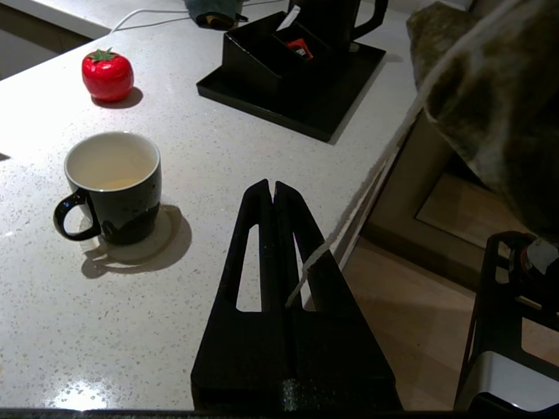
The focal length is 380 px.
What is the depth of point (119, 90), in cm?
58.0
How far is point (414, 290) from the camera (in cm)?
132.9
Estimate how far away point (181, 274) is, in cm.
40.0
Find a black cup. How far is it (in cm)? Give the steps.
Position in the image: (113, 162)
Edges: (104, 238), (114, 132)
Size in the image = √((114 - 104)² + (238 - 132)²) = 106 px
Physical size ≈ 11.1 cm
Depth = focal length · physical size / size in the image = 380 · 11.1 / 106 = 39.8 cm
